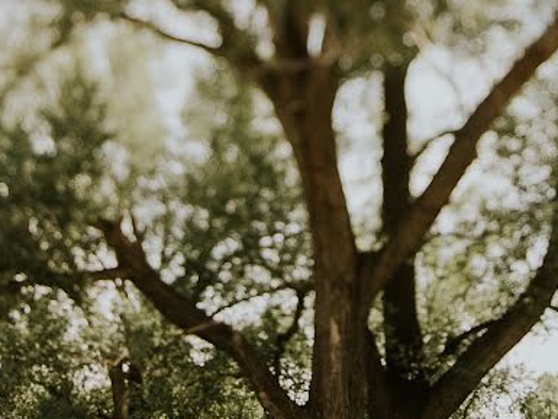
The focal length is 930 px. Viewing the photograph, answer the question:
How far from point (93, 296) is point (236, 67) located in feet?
19.1

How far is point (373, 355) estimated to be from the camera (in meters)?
17.1

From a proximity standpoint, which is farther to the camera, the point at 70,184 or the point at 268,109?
the point at 268,109

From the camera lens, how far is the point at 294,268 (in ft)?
53.9

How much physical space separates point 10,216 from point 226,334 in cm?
423

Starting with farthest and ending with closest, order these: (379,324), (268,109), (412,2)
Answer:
(379,324) > (268,109) > (412,2)

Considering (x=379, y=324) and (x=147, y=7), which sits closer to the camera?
(x=147, y=7)

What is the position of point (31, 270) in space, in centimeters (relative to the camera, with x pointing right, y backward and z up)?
(-370, -1437, -91)

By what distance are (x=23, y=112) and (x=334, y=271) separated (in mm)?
5143

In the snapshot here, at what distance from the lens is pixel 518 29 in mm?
13906

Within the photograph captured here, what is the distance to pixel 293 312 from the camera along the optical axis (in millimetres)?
18725

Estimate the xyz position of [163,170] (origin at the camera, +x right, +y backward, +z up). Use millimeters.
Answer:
(-1851, -15175, 635)

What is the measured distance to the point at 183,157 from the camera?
1558cm

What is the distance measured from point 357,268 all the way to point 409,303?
2854 millimetres

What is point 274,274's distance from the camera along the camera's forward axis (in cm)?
1629

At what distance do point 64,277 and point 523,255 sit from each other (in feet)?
23.8

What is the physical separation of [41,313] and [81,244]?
1.64 meters

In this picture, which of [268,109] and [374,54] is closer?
[374,54]

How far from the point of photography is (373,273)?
14.8m

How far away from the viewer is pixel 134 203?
586 inches

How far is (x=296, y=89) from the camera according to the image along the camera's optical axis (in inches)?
509

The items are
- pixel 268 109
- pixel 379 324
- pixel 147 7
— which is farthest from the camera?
pixel 379 324

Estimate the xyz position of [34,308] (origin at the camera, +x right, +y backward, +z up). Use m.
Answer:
(-3.92, -15.44, -1.58)
